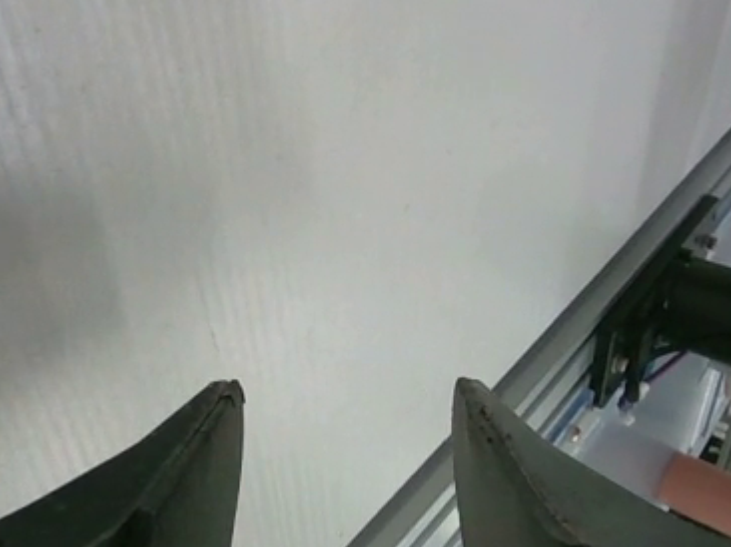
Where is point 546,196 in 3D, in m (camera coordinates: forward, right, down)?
(0.335, 0.077, -0.032)

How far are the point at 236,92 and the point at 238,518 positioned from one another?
0.401ft

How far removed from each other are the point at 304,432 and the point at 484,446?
0.129 m

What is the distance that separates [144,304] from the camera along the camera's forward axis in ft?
0.540

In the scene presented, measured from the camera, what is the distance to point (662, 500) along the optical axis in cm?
88.3

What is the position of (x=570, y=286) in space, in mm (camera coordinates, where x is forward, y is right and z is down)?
(405, 105, 7)

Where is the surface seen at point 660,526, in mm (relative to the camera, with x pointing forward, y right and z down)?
(80, 30, 26)

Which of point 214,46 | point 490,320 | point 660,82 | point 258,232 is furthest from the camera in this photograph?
point 660,82

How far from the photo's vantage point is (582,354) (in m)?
0.457

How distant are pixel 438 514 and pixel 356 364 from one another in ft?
0.450

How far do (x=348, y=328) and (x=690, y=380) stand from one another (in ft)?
2.226

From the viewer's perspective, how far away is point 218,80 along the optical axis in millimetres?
162

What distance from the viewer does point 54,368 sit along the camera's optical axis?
0.494 ft

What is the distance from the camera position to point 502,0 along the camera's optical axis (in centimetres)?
24.8

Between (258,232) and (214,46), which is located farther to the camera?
(258,232)

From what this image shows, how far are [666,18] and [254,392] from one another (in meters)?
0.294

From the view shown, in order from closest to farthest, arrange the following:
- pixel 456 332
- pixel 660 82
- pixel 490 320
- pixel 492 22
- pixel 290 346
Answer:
pixel 290 346 < pixel 492 22 < pixel 456 332 < pixel 490 320 < pixel 660 82

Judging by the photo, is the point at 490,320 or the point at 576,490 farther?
the point at 490,320

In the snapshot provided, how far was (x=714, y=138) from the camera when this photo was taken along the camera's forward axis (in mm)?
558

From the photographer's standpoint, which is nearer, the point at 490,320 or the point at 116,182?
the point at 116,182

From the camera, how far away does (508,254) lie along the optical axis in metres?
0.321

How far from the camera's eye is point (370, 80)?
0.206 m

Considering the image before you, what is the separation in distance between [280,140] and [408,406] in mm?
140
